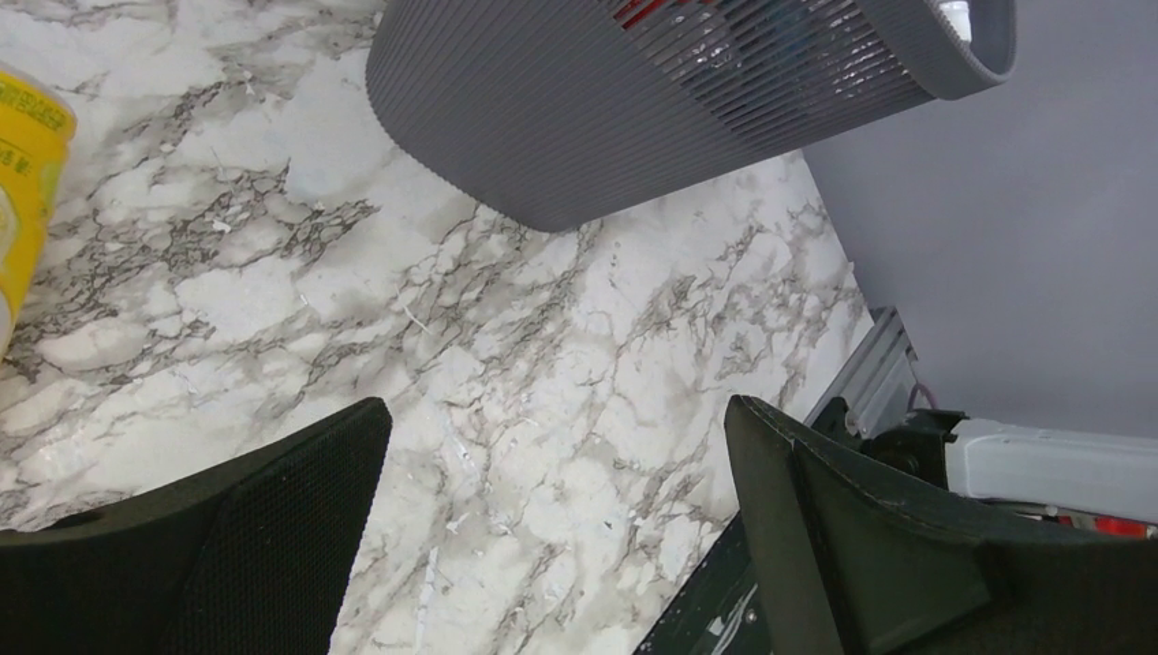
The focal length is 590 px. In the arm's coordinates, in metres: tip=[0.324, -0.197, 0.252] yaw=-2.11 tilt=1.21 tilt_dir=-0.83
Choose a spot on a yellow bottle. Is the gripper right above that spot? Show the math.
Yellow bottle: pixel (37, 122)
Going straight down, the gripper lands at: (307, 448)
Offset right in the image ≈ -0.129 m
Offset up in the image ≈ 0.122 m
Image right, in the arm's axes = (cos(yaw), sin(yaw)) = (cos(-2.11), sin(-2.11)) = (-0.513, -0.858)
Image up, in the arm's axes = (-sin(yaw), cos(yaw)) = (0.858, -0.513)
Move = offset right × image right + offset up × image up = -0.129 × (-0.513, -0.858) + 0.122 × (0.858, -0.513) = (0.171, 0.048) m
Target = tip + move = (0.324, -0.197) + (0.171, 0.048) = (0.495, -0.149) m
Length of the move = √(0.171² + 0.048²) = 0.178 m
Lined up (within 0.02 m)? 0.178 ≥ 0.02, so no
